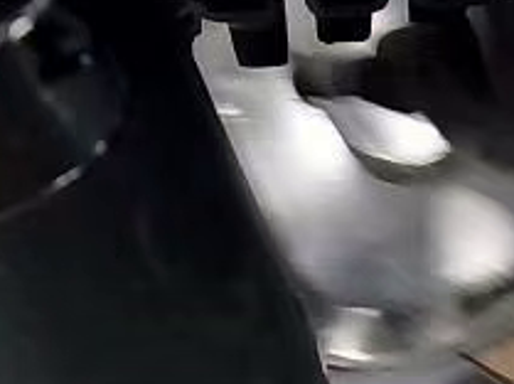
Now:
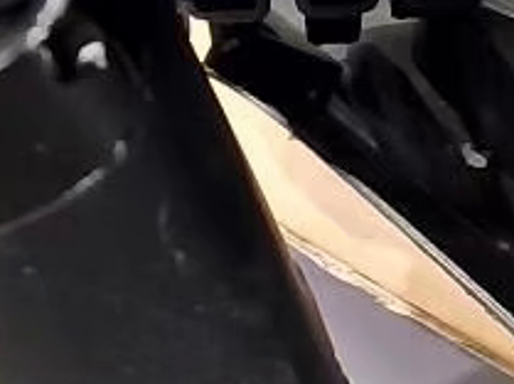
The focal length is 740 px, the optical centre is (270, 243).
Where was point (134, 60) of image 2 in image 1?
on the gripper
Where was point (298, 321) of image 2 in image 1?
on the gripper
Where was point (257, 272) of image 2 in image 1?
on the gripper
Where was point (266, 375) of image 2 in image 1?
on the gripper
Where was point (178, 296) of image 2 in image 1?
on the gripper
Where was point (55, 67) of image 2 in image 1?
on the gripper
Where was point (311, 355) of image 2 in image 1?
on the gripper
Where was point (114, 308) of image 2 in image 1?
on the gripper
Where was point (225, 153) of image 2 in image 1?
on the gripper
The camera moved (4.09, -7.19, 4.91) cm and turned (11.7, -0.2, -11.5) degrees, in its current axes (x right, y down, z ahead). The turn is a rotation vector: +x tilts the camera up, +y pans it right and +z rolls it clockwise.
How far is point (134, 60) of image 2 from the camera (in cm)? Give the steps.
Match in image 1: it moves with the camera, so can't triangulate
Depth ≈ 5.2 cm
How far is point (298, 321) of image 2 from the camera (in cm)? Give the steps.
Match in image 1: it moves with the camera, so can't triangulate
Depth ≈ 7.1 cm
